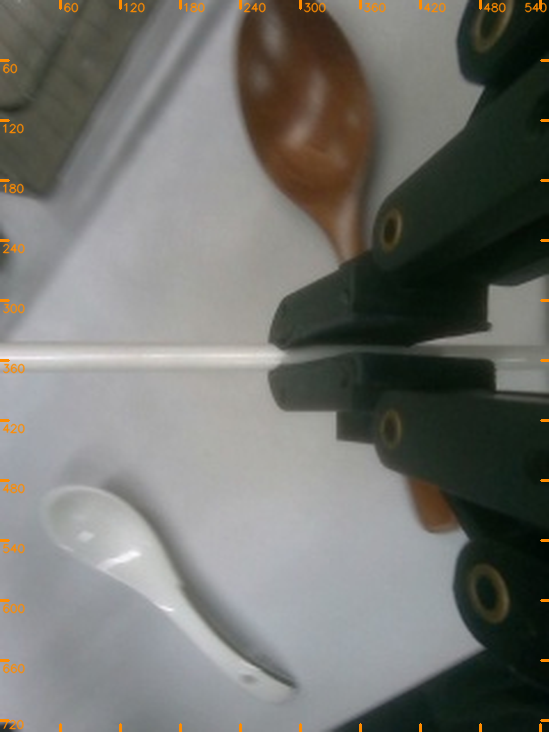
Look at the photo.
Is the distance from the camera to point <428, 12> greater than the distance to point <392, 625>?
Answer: No
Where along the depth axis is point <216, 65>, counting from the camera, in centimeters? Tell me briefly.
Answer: Around 18.6 centimetres.
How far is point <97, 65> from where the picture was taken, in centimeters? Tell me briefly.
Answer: Maybe 18.8 centimetres.
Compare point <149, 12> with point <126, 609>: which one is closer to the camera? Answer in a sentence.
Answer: Point <149, 12> is the nearer one.
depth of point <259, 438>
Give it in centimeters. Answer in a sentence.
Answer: The depth is 19.8 centimetres.
